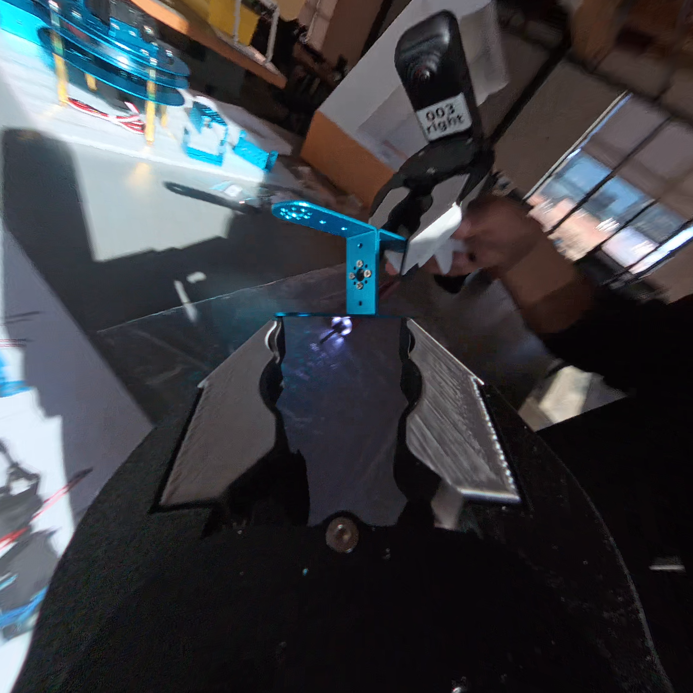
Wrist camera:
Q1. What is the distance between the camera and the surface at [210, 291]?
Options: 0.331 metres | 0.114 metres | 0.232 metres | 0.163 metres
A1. 0.232 metres

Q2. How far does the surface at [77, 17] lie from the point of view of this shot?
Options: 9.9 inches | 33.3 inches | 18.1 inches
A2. 9.9 inches

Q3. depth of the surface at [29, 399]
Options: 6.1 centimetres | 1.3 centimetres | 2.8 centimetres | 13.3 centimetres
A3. 13.3 centimetres

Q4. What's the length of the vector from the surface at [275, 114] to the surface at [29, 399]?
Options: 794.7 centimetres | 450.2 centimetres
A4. 450.2 centimetres

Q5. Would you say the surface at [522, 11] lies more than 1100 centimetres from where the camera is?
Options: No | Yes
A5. No

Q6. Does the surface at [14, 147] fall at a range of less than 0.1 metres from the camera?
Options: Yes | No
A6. No

